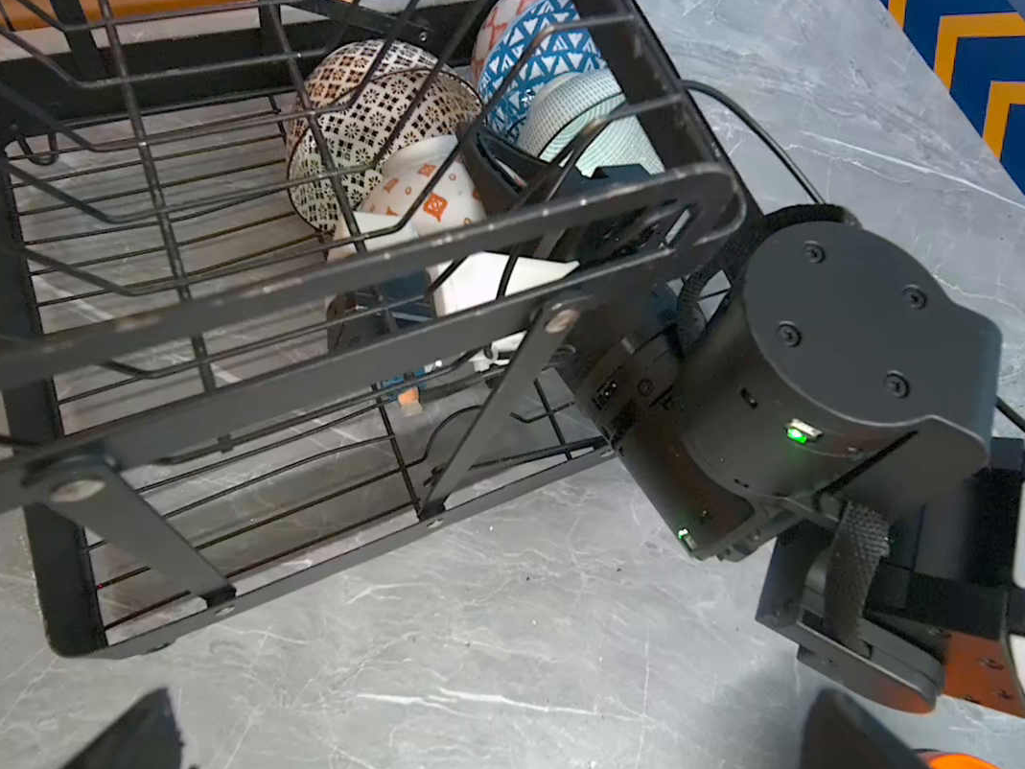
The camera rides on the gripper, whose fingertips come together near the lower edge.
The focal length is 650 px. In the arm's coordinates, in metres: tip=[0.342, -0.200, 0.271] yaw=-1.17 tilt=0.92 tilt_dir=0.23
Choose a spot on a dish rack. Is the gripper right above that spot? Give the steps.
Dish rack: at (298, 450)
Spot straight below the gripper: (376, 700)
Offset right in the image ≈ -0.051 m
Offset up in the image ≈ 0.117 m
Image right, in the arm's axes = (cos(yaw), sin(yaw)) = (cos(-1.17), sin(-1.17)) = (0.390, -0.921)
Image up, in the arm's axes = (-sin(yaw), cos(yaw)) = (0.921, 0.390)
Move = offset right × image right + offset up × image up = -0.051 × (0.390, -0.921) + 0.117 × (0.921, 0.390) = (0.088, 0.093) m
New position = tip + move = (0.342, -0.200) + (0.088, 0.093) = (0.430, -0.107) m
Distance to move = √(0.088² + 0.093²) = 0.128 m
Lined up (within 0.02 m)? 0.128 ≥ 0.02, so no
